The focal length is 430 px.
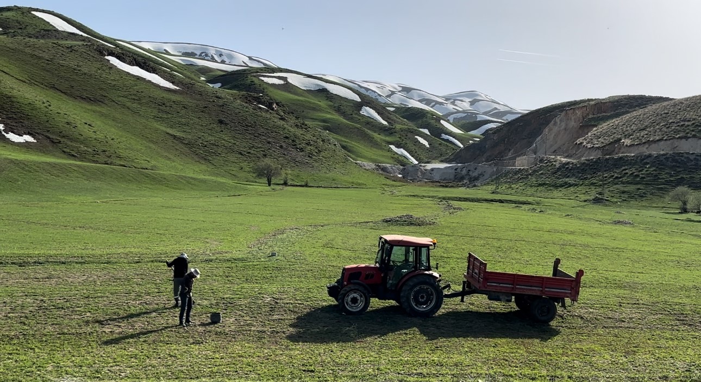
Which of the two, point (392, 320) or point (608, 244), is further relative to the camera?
point (608, 244)

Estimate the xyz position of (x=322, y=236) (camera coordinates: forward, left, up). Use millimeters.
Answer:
(29047, 1885, -3057)

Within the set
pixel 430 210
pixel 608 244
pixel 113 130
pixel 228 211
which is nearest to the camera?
pixel 608 244

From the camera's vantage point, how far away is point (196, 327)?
1217cm

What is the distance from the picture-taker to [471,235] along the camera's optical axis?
106 feet

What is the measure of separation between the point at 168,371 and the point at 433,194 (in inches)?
2802

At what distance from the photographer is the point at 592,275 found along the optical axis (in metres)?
20.7

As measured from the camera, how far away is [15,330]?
11477 mm

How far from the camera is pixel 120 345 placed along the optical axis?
10773 millimetres

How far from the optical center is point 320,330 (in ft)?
40.7

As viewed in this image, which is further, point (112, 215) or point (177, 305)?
point (112, 215)

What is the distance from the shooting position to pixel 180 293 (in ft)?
40.2

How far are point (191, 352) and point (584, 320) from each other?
12091mm

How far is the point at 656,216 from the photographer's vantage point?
163 ft

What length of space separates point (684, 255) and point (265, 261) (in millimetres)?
25696

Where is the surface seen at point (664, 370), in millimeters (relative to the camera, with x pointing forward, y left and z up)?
(10406, -7587, -4334)

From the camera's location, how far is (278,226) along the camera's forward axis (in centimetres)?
3303

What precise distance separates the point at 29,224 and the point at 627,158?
86.0m

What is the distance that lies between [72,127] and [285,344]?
77.2 m

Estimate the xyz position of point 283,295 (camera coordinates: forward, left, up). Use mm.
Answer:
(15461, 2406, -3731)

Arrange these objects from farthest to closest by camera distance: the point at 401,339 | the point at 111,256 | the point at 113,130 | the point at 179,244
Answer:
the point at 113,130 > the point at 179,244 > the point at 111,256 > the point at 401,339

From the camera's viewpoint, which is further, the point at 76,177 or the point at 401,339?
the point at 76,177

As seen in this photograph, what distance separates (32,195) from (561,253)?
160ft
